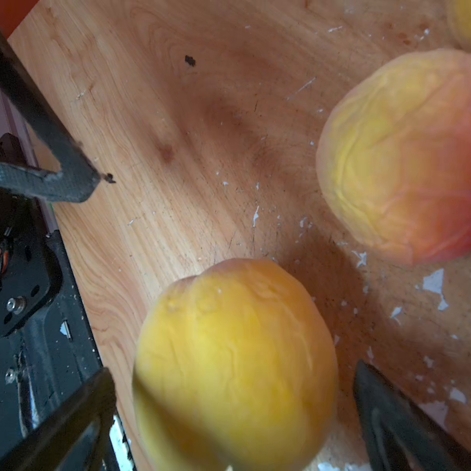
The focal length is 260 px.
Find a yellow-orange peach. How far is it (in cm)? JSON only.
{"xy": [233, 358], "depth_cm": 7.8}
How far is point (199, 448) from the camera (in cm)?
7.9
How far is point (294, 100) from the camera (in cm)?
17.1
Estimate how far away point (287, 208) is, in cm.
15.7
